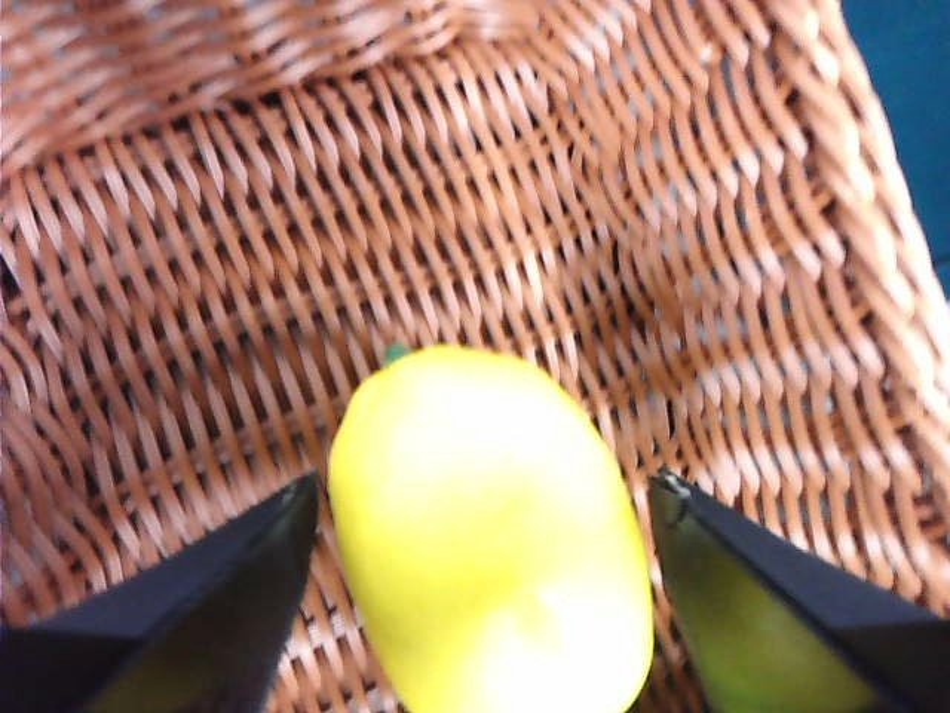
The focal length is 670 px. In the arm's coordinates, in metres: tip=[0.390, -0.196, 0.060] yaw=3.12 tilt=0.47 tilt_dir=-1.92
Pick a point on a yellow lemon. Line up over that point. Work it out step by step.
Yellow lemon: at (490, 536)
Where the gripper would land: (491, 519)
Error right in the picture ~ -0.003 m
Error up in the picture ~ -0.001 m
Picture right, in the arm's axes = (cos(yaw), sin(yaw)) = (cos(3.12), sin(3.12)) = (-1.000, 0.022)
Picture up, in the arm's axes = (-sin(yaw), cos(yaw)) = (-0.022, -1.000)
Move = error right * picture right + error up * picture up = -0.003 * (-1.000, 0.022) + (-0.001) * (-0.022, -1.000) = (0.003, 0.001) m
New position = tip + move = (0.390, -0.196) + (0.003, 0.001) = (0.393, -0.195) m
Distance to move = sqrt(0.003**2 + 0.001**2) = 0.003 m
Lined up before the move (within 0.02 m)? 0.003 < 0.02, so yes
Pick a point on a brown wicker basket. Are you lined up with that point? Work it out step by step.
Brown wicker basket: at (444, 222)
Where the gripper would land: (491, 519)
Error right in the picture ~ -0.005 m
Error up in the picture ~ 0.067 m
Picture right, in the arm's axes = (cos(yaw), sin(yaw)) = (cos(3.12), sin(3.12)) = (-1.000, 0.022)
Picture up, in the arm's axes = (-sin(yaw), cos(yaw)) = (-0.022, -1.000)
Move = error right * picture right + error up * picture up = -0.005 * (-1.000, 0.022) + 0.067 * (-0.022, -1.000) = (0.004, -0.067) m
New position = tip + move = (0.390, -0.196) + (0.004, -0.067) = (0.394, -0.263) m
Distance to move = sqrt(0.004**2 + (-0.067)**2) = 0.067 m
Lined up (within 0.02 m)? 0.067 >= 0.02, so no
